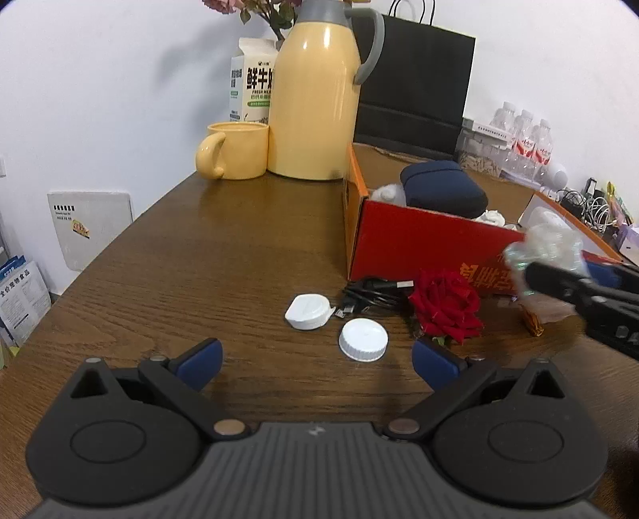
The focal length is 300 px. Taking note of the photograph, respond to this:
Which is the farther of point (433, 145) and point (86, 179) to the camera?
point (86, 179)

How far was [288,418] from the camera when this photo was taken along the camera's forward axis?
136mm

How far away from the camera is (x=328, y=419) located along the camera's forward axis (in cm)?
13.8

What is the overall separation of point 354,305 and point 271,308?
0.057 meters

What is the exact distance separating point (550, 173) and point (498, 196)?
39.4cm

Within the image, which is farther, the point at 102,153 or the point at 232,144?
the point at 102,153

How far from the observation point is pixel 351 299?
0.197m

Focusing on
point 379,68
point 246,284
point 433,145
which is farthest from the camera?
point 433,145

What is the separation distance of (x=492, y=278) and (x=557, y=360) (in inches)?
3.74

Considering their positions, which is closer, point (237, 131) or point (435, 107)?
point (237, 131)

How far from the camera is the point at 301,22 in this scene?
33.2 cm

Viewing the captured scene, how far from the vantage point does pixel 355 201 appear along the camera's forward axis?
9.11 inches

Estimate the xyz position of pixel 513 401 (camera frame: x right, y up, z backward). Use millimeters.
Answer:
(51, -35, -60)

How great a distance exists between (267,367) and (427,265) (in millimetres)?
141

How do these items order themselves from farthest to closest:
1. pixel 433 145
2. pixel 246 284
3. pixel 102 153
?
pixel 102 153, pixel 433 145, pixel 246 284

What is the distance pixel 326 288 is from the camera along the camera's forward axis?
9.06 inches

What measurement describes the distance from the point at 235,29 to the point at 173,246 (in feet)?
1.914

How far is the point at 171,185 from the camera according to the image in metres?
0.722

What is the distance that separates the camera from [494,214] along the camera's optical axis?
0.342m

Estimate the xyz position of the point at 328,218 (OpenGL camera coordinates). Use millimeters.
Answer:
(12, 55, -337)

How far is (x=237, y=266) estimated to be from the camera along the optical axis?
241 millimetres

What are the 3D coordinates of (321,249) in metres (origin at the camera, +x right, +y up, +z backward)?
(0.003, 0.016, -0.277)

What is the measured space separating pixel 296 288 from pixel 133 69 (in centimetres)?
77.2
